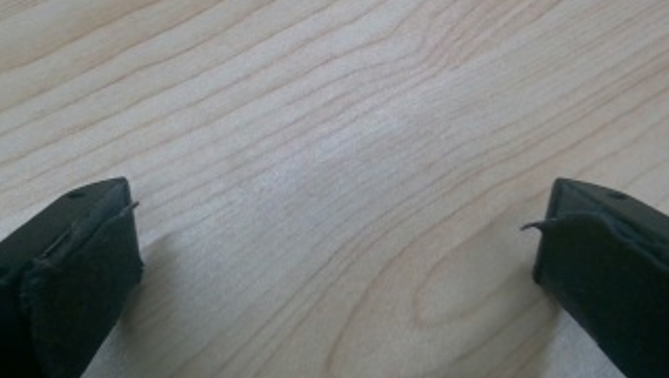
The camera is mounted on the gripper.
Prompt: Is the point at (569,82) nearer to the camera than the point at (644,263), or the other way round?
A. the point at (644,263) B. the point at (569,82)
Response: A

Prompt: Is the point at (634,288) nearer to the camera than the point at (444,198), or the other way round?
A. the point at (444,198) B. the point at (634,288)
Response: B

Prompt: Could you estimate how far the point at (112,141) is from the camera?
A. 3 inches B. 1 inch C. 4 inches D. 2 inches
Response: C

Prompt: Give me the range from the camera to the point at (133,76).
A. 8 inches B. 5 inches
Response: B

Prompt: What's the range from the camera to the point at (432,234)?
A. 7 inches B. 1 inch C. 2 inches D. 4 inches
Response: D

